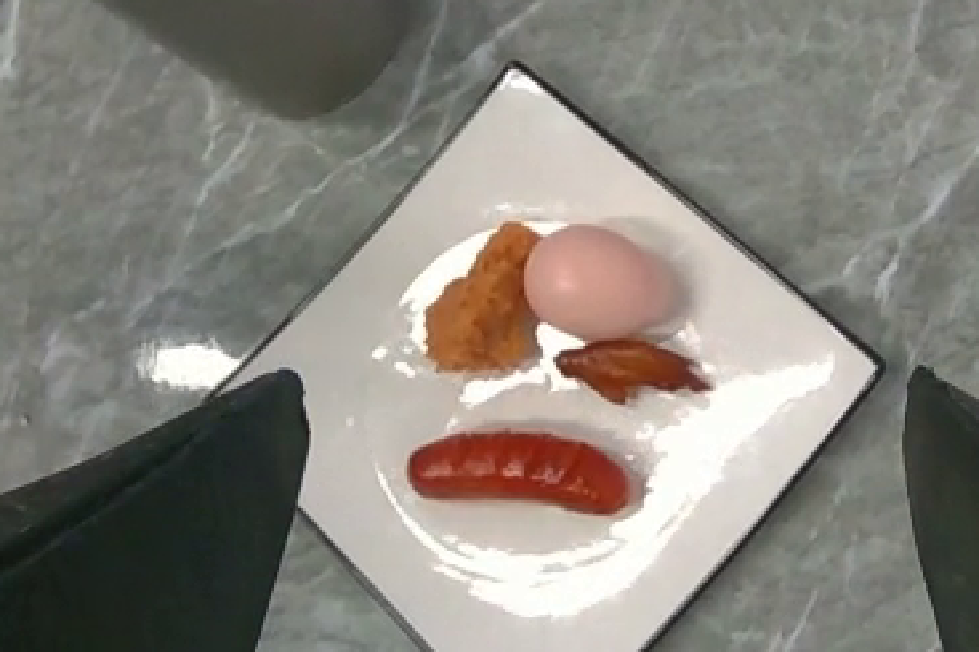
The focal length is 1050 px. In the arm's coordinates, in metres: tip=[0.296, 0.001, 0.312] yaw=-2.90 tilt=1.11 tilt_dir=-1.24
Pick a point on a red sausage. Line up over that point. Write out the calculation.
Red sausage: at (488, 461)
Where the gripper would land: (759, 472)
Gap right in the picture ≈ -0.109 m
Gap up in the picture ≈ 0.004 m
Picture right, in the arm's axes = (cos(yaw), sin(yaw)) = (cos(-2.90), sin(-2.90)) = (-0.971, -0.239)
Picture up, in the arm's axes = (-sin(yaw), cos(yaw)) = (0.239, -0.971)
Move = gap right × picture right + gap up × picture up = -0.109 × (-0.971, -0.239) + 0.004 × (0.239, -0.971) = (0.107, 0.022) m
New position = tip + move = (0.296, 0.001) + (0.107, 0.022) = (0.403, 0.023) m
Distance to move = √(0.107² + 0.022²) = 0.109 m
Lined up before the move (within 0.02 m)? 0.109 ≥ 0.02, so no
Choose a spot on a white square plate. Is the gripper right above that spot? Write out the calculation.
White square plate: at (536, 605)
Where the gripper would land: (759, 472)
Gap right in the picture ≈ -0.092 m
Gap up in the picture ≈ -0.053 m
Picture right, in the arm's axes = (cos(yaw), sin(yaw)) = (cos(-2.90), sin(-2.90)) = (-0.971, -0.239)
Picture up, in the arm's axes = (-sin(yaw), cos(yaw)) = (0.239, -0.971)
Move = gap right × picture right + gap up × picture up = -0.092 × (-0.971, -0.239) + (-0.053) × (0.239, -0.971) = (0.077, 0.073) m
New position = tip + move = (0.296, 0.001) + (0.077, 0.073) = (0.373, 0.074) m
Distance to move = √(0.077² + 0.073²) = 0.106 m
Lined up (within 0.02 m)? 0.106 ≥ 0.02, so no
